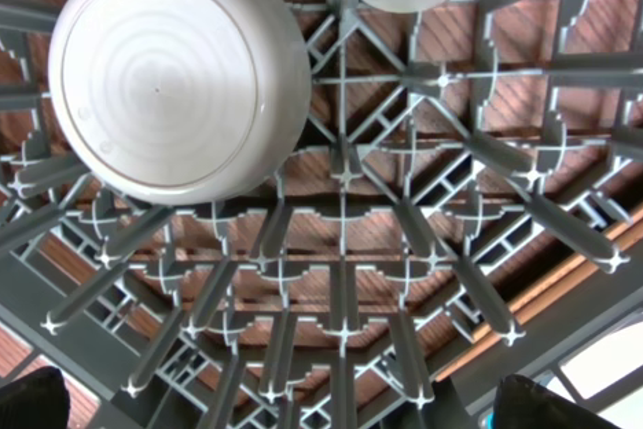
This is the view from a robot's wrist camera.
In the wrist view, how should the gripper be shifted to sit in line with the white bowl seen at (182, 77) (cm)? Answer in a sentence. You'd go 3.9 centimeters to the left and 5.1 centimeters up.
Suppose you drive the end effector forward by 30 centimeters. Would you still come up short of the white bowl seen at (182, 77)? No.
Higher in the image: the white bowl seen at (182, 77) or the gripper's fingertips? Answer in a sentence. The white bowl seen at (182, 77) is higher in the image.
